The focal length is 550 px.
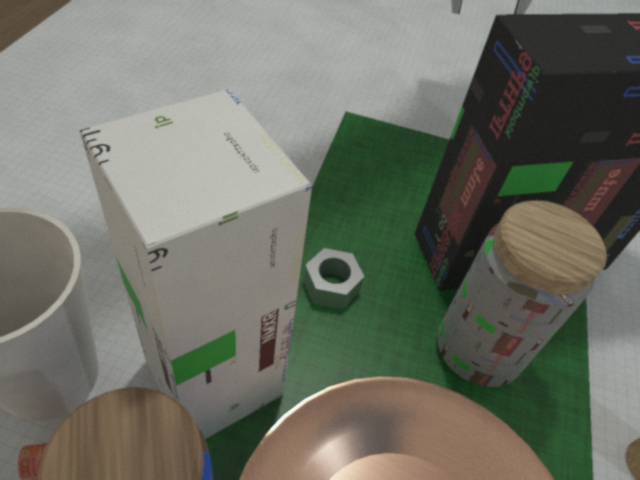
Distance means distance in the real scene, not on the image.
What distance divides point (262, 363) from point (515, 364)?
0.541 feet

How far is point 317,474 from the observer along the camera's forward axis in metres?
0.326

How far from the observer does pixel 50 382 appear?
0.299 metres

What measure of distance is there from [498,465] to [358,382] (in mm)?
98

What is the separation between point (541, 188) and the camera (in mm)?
355

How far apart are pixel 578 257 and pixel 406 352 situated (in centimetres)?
14.4

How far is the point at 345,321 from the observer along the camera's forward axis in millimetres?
404

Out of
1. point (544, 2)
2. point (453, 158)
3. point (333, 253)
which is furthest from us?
point (544, 2)

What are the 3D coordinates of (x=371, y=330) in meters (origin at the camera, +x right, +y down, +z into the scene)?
(0.038, 0.067, 0.402)

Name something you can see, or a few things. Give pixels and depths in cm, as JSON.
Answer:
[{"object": "jar", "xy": [519, 291], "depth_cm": 30.0}, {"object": "nut", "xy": [333, 266], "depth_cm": 42.4}]

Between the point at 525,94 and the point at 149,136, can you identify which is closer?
the point at 149,136

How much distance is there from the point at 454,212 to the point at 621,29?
0.490 feet

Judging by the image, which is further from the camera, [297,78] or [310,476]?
[297,78]

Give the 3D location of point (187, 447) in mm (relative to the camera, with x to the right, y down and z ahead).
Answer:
(-50, 79, 207)

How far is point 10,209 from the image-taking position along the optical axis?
11.59 inches

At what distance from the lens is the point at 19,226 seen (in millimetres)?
301

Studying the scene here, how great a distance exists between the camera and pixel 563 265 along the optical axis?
290 millimetres

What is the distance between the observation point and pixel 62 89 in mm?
543
